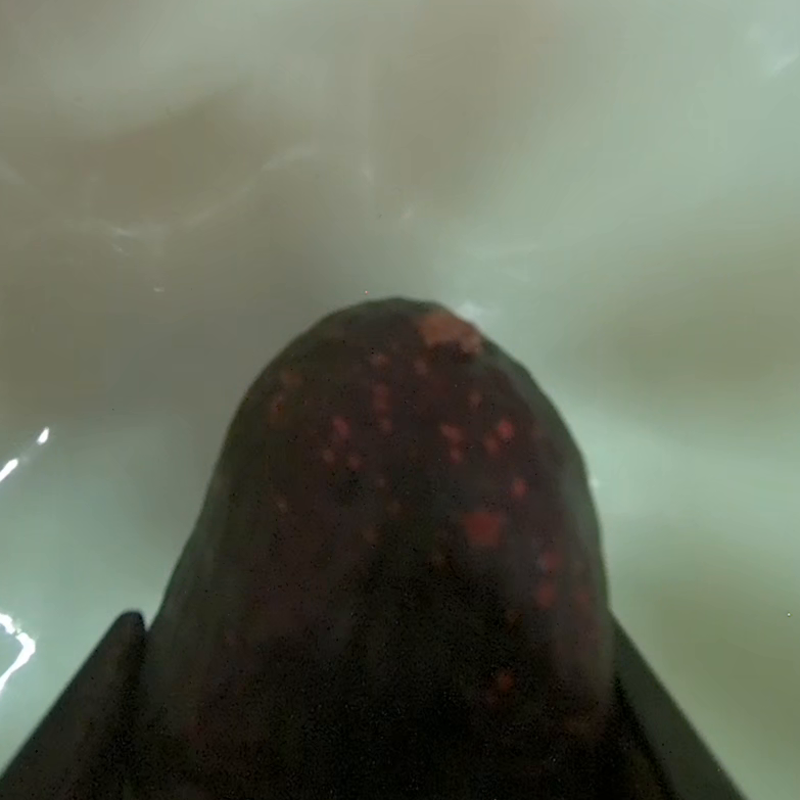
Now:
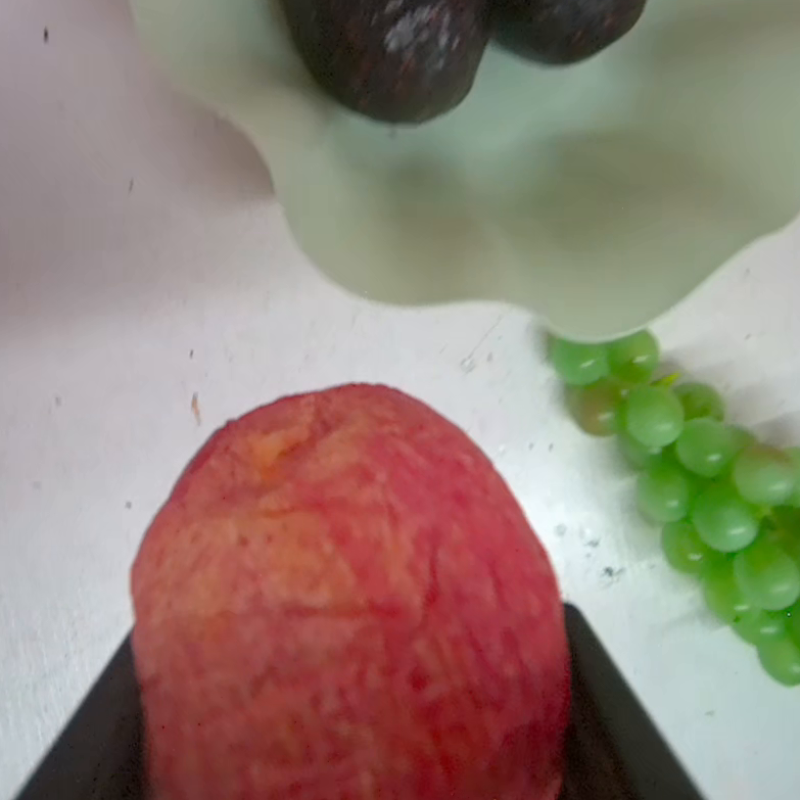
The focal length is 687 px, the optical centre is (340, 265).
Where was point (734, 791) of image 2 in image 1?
out of view
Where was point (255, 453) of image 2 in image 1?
moved
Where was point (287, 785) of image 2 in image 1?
moved
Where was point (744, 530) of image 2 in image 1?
out of view
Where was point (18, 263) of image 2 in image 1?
out of view
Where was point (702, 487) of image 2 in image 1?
out of view
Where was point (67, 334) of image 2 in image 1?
out of view
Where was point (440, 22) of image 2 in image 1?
out of view
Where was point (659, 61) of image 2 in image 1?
[657, 657]
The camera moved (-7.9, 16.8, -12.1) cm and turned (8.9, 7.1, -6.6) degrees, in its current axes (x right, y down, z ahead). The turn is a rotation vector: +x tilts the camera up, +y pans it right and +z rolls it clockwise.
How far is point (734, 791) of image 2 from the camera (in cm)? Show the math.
Match in image 1: out of view, so can't triangulate
Depth by eye ≈ 26.3 cm
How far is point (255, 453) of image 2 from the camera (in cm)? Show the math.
Match in image 1: it moved, so can't triangulate
Depth by eye ≈ 8.6 cm
